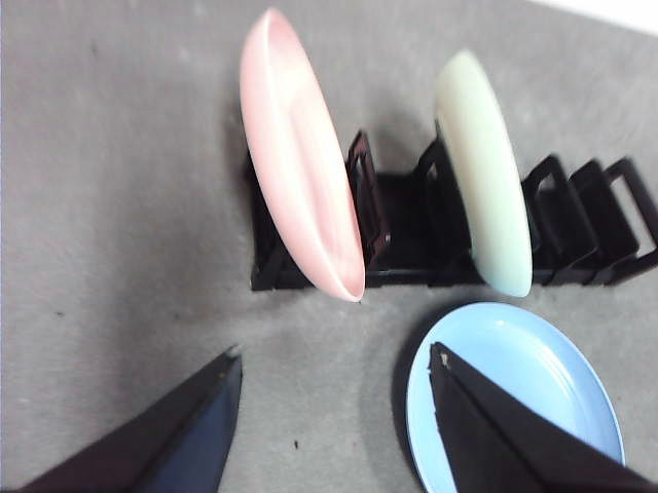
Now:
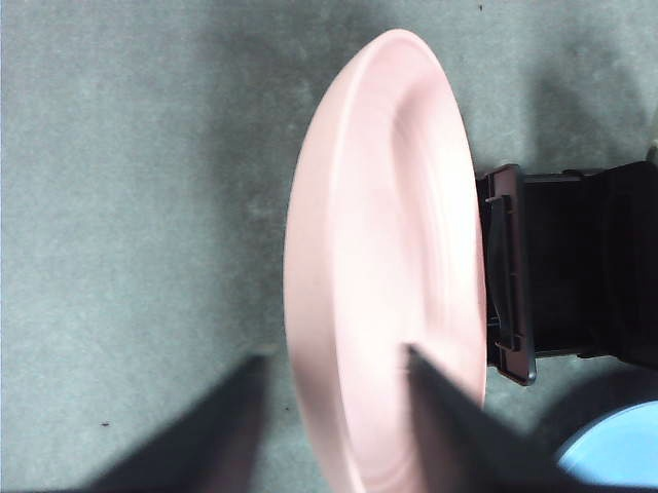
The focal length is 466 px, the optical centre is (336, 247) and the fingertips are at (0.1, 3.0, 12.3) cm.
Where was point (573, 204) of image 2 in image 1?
[408, 191]
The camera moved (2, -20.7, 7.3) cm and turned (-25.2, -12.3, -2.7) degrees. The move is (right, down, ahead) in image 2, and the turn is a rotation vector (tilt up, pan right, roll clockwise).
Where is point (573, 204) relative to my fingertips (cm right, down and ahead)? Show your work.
Same point in image 1: (408, 191)
Lens distortion: small
Without the rotation = (408, 191) rotated by (25.2, 12.3, 2.7) degrees = (550, -51)
Disparity in y = -51 − 204 = -255 px
Pixels from centre = -51 − 247 = -298 px
Depth = (focal length × move down − pixels from centre × move ahead) / disparity = (466 × (-20.7) − (-298) × 7.3) / (-255) = (-9646.2 − (-2175.4)) / (-255) = -7470.8 / (-255) = 29.3 cm
Right of the camera = (x − centre x) × depth / focal length = (573 − 336) × 29.3 / 466 = 14.9 cm
Down from the camera = (y − centre y) × depth / focal length = (204 − 247) × 29.3 / 466 = -2.7 cm
Offset = (right, down, depth) − fingertips = (14.9, -2.7, 29.3) − (0.1, 3.0, 12.3) = (14.8, -5.7, 17.0) cm
If I closed now, would that point be between the fingertips? no
